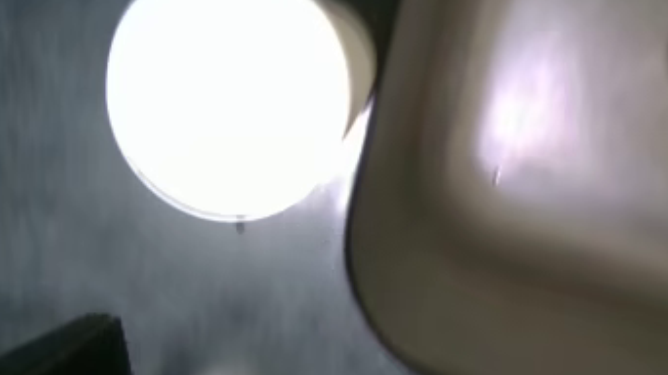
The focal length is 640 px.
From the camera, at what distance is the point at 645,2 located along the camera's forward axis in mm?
239

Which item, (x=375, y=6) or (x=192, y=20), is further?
(x=375, y=6)

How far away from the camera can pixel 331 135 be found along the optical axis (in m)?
0.188

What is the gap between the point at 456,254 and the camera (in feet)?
0.937

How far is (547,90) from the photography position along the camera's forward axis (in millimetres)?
258

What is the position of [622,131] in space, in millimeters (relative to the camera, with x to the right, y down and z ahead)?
(122, -23, 255)

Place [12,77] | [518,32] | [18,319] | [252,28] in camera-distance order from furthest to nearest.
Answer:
[18,319] > [12,77] > [518,32] > [252,28]

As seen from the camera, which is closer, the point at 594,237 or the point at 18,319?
the point at 594,237

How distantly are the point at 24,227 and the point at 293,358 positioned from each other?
14.3 centimetres

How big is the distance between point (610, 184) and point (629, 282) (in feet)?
0.149

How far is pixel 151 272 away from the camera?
12.77 inches

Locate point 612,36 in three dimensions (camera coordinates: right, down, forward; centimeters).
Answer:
(11.4, -6.2, 24.5)

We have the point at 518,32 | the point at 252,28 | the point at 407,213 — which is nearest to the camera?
the point at 252,28

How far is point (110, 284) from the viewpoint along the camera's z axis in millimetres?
331

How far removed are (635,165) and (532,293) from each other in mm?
72

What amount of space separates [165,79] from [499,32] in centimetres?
13.7

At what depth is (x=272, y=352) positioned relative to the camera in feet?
1.053

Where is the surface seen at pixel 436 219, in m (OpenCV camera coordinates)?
(0.046, 0.014, 0.284)

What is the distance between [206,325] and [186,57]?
17.0 cm

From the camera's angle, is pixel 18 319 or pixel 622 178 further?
pixel 18 319

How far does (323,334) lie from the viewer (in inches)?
12.28

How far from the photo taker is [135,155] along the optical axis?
0.202 meters

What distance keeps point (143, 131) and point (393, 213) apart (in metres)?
0.119
